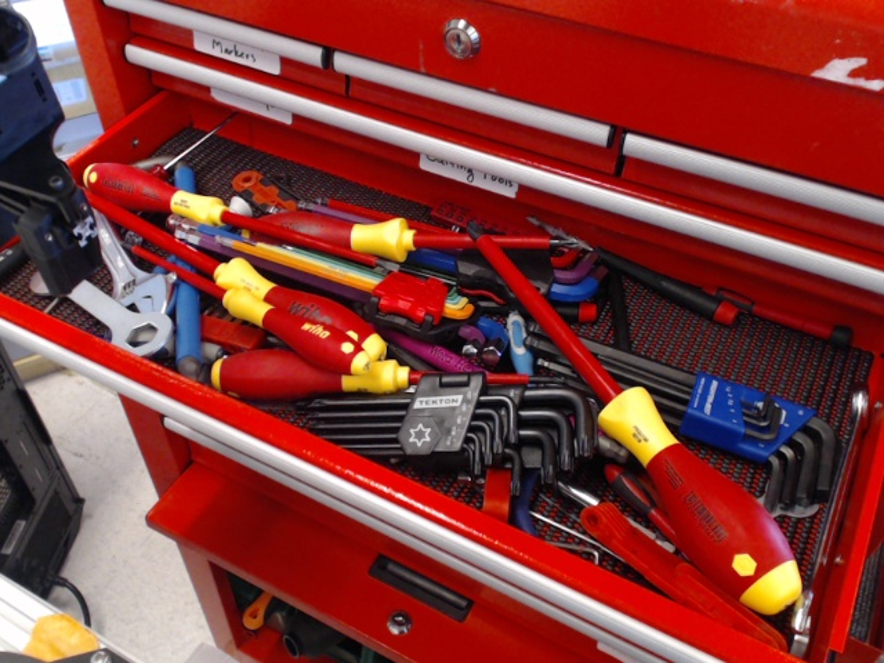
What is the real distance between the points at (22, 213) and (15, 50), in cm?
6.6
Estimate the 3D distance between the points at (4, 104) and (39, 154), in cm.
2.7
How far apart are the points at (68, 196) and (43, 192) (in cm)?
1.1
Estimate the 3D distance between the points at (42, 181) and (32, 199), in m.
0.011
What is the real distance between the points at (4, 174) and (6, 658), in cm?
17.9
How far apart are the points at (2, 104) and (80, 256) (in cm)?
6.3
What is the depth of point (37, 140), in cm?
33.7
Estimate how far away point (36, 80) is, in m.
0.326
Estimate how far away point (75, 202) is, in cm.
32.2
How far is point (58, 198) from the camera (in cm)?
32.3
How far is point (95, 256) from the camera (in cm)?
33.9
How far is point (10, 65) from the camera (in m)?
0.313
